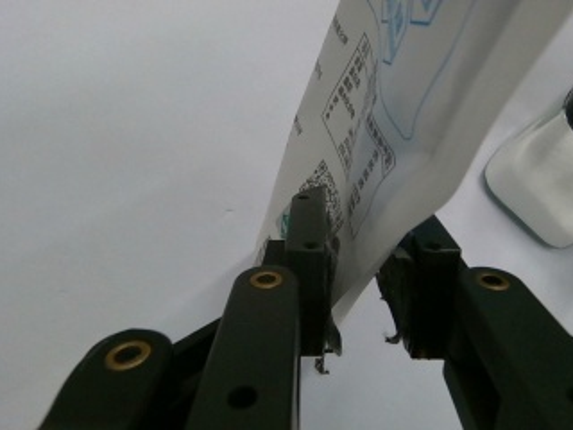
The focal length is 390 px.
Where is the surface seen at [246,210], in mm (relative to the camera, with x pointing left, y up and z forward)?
(19, 2, 189)

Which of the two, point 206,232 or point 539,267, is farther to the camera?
point 539,267

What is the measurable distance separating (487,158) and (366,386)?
178 millimetres

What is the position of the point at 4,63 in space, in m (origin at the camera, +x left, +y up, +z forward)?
(0.132, 0.071, 0.191)

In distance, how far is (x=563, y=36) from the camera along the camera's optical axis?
38.1 centimetres

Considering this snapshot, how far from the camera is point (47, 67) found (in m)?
0.197

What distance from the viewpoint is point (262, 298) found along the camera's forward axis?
0.226 ft

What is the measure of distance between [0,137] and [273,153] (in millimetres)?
120

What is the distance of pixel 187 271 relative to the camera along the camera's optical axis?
0.552 ft

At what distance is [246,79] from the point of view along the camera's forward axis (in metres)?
0.229

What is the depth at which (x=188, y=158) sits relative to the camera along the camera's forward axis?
0.637ft

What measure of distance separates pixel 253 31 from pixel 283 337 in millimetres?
235

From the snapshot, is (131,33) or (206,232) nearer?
(206,232)

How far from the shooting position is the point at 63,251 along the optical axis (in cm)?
15.9

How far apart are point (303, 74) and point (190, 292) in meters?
0.153

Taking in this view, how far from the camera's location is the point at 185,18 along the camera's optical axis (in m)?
0.239

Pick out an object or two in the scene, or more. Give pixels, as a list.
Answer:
- bag [401, 115]
